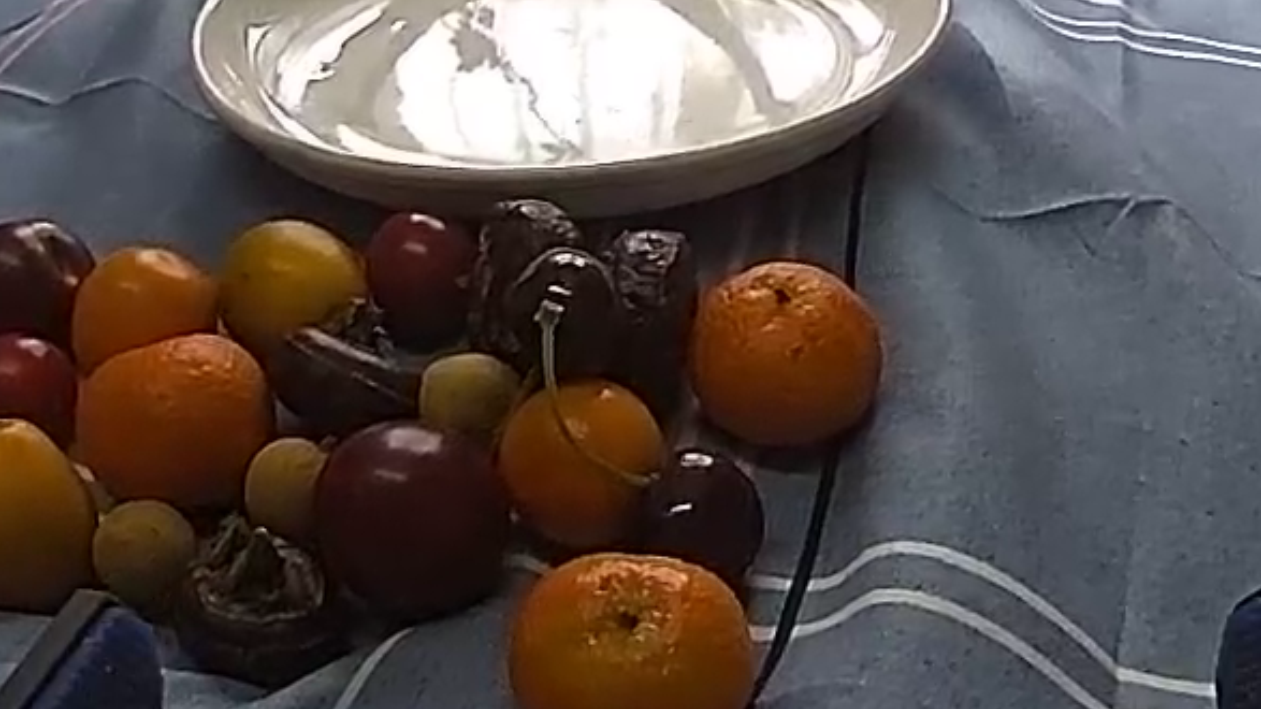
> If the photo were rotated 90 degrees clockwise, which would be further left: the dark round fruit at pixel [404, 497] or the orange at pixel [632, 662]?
the orange
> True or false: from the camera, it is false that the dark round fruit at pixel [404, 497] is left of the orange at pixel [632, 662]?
false
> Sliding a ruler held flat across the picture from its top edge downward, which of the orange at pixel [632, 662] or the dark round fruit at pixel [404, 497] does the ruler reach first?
the dark round fruit
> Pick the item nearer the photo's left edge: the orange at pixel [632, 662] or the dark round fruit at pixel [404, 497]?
the dark round fruit
